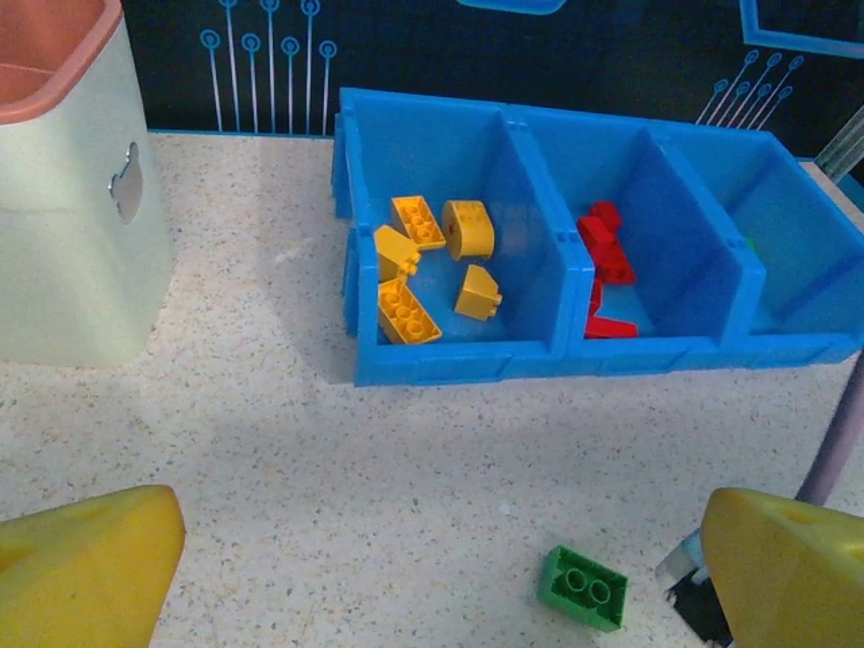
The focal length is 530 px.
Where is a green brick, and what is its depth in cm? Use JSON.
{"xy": [577, 586], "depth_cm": 32.9}
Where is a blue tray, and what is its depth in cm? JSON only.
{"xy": [745, 257], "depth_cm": 40.6}
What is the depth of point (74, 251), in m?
0.278
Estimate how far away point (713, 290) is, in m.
0.423
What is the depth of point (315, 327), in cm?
42.3
